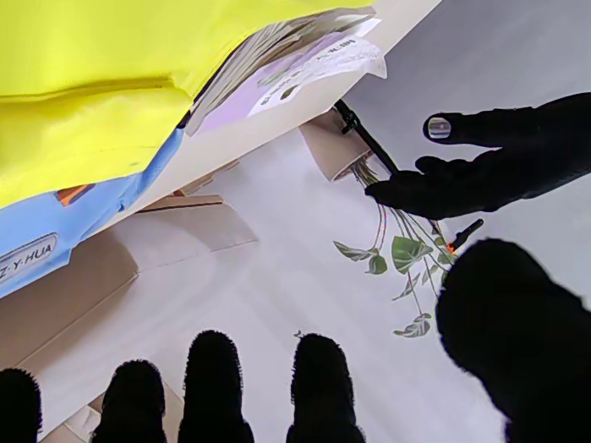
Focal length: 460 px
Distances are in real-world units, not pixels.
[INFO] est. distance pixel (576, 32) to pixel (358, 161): 0.439 meters.
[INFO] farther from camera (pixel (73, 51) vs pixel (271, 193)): Pixel (271, 193).
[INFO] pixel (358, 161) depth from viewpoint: 1.065 meters.
